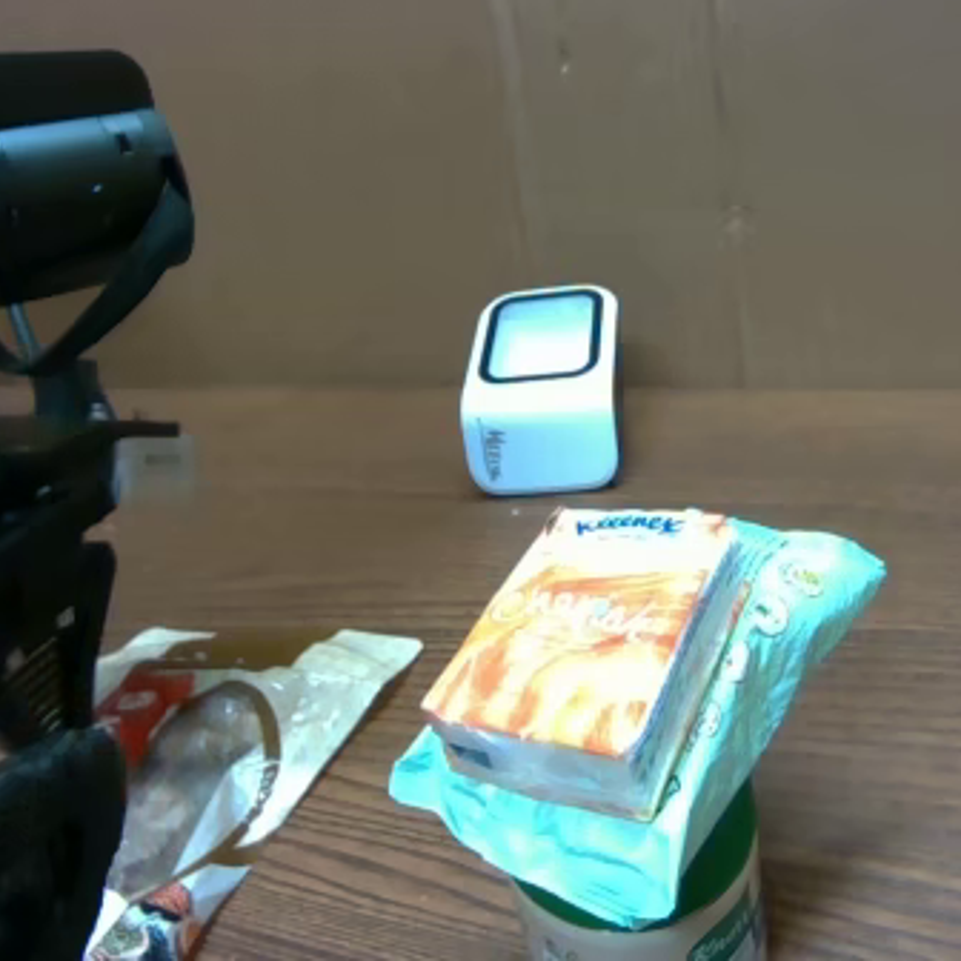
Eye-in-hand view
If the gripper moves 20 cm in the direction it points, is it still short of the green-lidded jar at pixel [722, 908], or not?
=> No
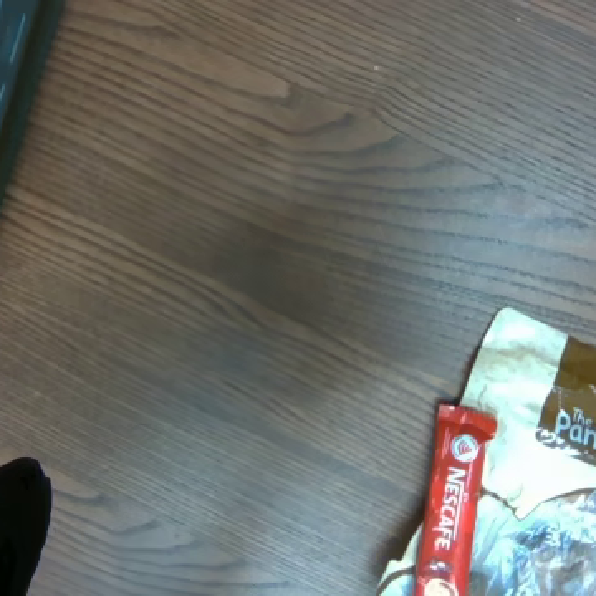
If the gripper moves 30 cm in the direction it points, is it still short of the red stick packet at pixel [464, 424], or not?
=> No
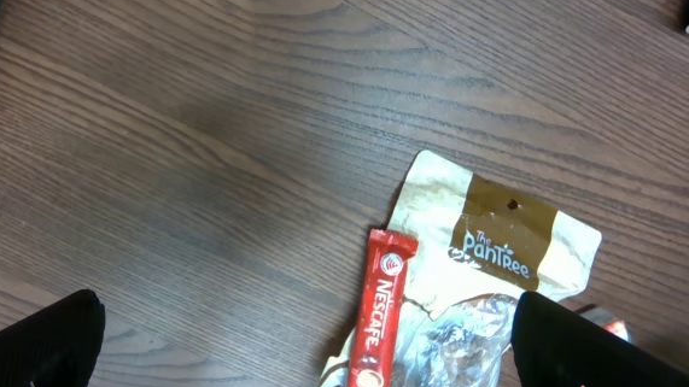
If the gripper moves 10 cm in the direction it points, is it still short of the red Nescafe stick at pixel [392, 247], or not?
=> Yes
